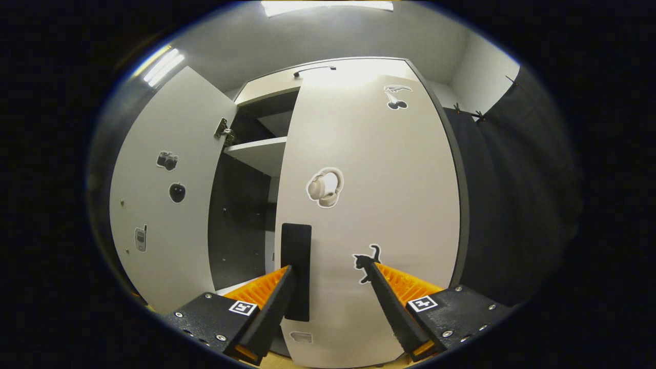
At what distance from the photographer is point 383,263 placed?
0.587 feet

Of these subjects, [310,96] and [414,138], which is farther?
[310,96]

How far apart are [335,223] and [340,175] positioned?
0.073 metres

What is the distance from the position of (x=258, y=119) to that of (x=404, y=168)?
471mm

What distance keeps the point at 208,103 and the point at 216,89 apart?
0.183 feet

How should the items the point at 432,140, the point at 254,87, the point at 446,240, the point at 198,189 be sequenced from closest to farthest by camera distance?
the point at 446,240 < the point at 432,140 < the point at 198,189 < the point at 254,87

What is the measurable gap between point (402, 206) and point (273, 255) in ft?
1.713

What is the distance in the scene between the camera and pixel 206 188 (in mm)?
300

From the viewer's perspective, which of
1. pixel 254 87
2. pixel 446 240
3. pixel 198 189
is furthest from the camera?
pixel 254 87

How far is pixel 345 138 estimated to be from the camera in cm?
23.4

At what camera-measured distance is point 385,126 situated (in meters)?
0.231

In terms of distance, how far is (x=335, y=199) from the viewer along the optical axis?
0.693 ft

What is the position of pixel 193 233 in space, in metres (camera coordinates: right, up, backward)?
(-0.299, -0.114, -0.255)

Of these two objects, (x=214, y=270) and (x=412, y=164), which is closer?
(x=412, y=164)

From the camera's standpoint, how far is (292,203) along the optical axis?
0.719 ft

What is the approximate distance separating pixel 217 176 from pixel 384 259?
0.408 m

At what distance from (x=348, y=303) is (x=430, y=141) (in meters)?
0.295

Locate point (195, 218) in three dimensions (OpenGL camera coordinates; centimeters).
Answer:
(-29.4, -7.4, -26.5)

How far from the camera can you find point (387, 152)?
0.717ft

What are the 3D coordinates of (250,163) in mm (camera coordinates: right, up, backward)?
(-236, 85, -449)

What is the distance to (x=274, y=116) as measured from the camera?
44.6 cm

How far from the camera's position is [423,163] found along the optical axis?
0.672ft

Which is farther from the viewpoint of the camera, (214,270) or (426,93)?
(214,270)
